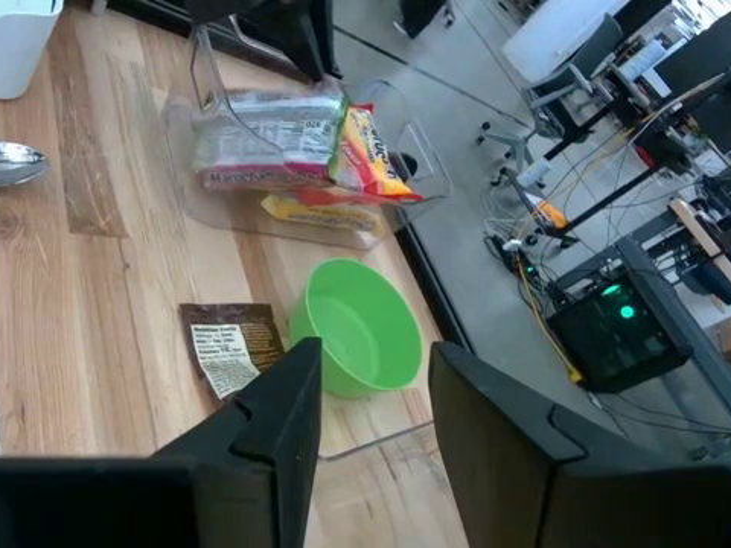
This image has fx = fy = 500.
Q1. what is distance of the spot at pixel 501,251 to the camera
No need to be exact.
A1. Its depth is about 123 in.

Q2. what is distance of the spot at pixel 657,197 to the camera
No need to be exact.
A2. Its depth is about 127 in.

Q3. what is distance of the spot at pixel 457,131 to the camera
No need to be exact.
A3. Its depth is about 153 in.

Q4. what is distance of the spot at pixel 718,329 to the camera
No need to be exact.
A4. Its depth is about 122 in.

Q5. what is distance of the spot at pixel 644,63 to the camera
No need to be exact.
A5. Its depth is about 121 in.

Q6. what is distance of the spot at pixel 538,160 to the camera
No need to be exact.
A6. Its depth is about 142 in.

